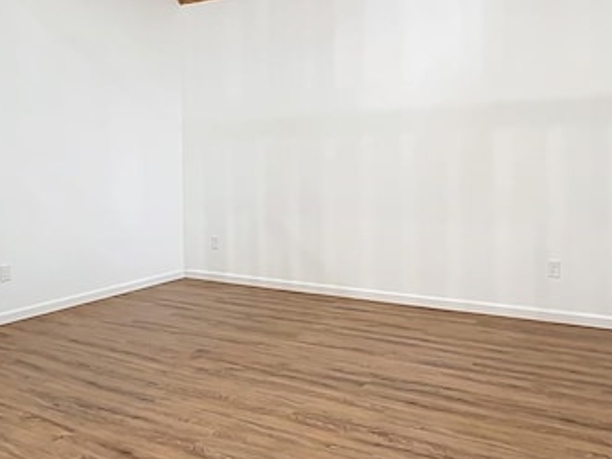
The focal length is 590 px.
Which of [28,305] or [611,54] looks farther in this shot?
[28,305]

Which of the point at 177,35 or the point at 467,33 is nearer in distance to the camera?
the point at 467,33

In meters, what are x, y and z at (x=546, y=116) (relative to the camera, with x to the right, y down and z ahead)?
(1.77, -0.84, 4.24)

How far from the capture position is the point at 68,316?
4.83 m

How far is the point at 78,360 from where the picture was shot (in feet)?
12.6

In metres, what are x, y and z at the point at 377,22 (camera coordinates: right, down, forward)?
(0.62, -1.78, 4.85)

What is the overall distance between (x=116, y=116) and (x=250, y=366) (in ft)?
9.52

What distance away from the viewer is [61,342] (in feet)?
13.7

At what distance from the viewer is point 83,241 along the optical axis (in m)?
5.21

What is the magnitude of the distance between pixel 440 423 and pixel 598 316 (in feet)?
6.68

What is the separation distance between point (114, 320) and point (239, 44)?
2.80 meters

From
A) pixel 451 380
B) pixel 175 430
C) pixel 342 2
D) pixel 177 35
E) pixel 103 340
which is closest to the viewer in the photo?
pixel 175 430

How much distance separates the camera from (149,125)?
5.77 meters

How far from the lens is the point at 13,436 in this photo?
285cm

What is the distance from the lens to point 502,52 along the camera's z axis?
4338 millimetres

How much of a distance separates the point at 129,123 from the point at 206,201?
1.11 metres

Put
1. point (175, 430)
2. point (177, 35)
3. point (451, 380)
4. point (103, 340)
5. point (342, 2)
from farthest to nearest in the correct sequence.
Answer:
point (177, 35), point (342, 2), point (103, 340), point (451, 380), point (175, 430)

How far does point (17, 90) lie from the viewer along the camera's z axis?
4.52m

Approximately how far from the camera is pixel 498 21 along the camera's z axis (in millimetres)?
4311

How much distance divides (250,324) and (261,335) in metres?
0.29

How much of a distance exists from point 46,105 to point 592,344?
4.44 m

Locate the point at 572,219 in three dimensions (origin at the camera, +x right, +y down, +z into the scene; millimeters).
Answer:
(1929, -89, 4270)
